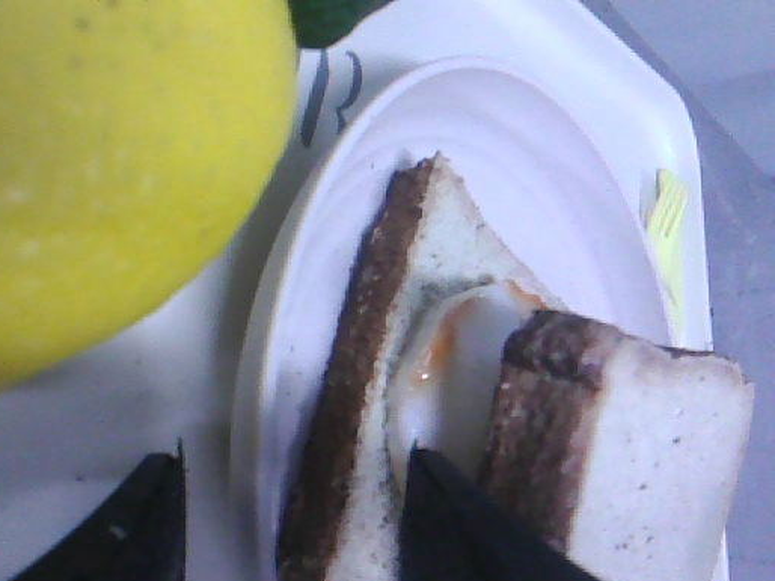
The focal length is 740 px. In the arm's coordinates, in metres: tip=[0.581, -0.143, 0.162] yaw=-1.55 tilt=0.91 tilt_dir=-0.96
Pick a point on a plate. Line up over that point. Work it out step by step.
Plate: pixel (542, 184)
Where the gripper would land: (145, 515)
Gap right in the image ≈ 0.148 m
Gap up in the image ≈ 0.098 m
Image right, in the arm's axes = (cos(yaw), sin(yaw)) = (cos(-1.55), sin(-1.55)) = (0.021, -1.000)
Image up, in the arm's axes = (-sin(yaw), cos(yaw)) = (1.000, 0.021)
Move = gap right · image right + gap up · image up = 0.148 · (0.021, -1.000) + 0.098 · (1.000, 0.021) = (0.101, -0.146) m
New position = tip + move = (0.581, -0.143) + (0.101, -0.146) = (0.682, -0.289) m
Distance to move = √(0.101² + (-0.146)²) = 0.178 m
Lined up before moving (within 0.02 m)? 0.178 ≥ 0.02, so no
